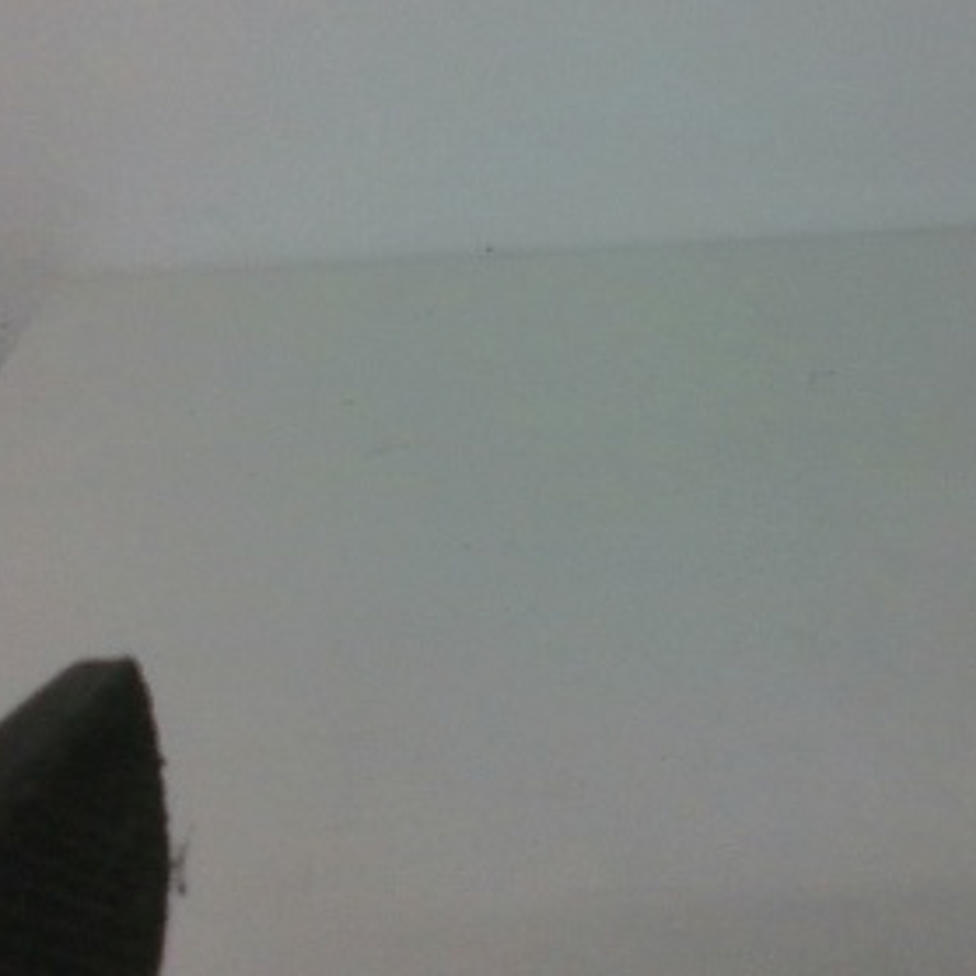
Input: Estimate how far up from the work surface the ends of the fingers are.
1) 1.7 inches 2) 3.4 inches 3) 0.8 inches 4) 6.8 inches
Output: 4) 6.8 inches
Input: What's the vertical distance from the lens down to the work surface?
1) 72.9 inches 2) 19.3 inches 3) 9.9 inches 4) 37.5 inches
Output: 3) 9.9 inches
